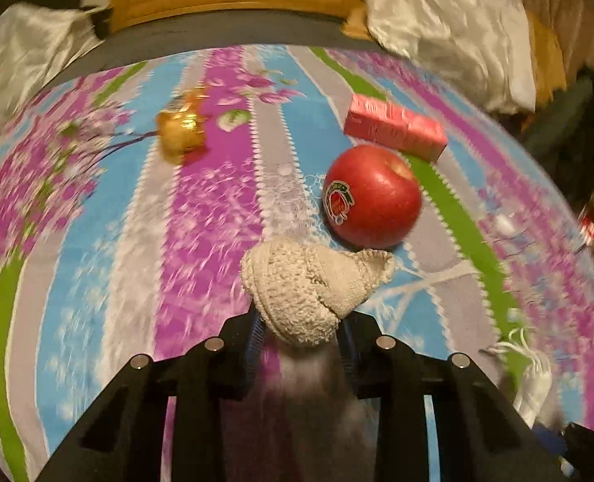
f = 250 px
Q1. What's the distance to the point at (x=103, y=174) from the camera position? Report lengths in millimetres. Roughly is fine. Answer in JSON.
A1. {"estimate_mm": 200}

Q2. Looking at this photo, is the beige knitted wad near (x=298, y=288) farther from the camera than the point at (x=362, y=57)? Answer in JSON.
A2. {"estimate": false}

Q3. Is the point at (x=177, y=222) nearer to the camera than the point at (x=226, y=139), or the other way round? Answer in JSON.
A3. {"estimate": "point at (x=177, y=222)"}

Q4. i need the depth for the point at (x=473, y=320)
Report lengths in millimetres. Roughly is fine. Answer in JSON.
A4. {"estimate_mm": 157}

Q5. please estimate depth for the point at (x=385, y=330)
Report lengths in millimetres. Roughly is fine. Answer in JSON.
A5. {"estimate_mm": 148}

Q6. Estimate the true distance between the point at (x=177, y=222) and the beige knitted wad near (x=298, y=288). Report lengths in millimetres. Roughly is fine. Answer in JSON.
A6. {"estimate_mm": 133}

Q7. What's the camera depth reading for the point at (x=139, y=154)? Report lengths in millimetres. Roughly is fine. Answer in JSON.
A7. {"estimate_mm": 220}

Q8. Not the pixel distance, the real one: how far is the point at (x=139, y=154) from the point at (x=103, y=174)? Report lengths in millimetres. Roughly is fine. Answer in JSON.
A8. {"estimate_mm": 46}

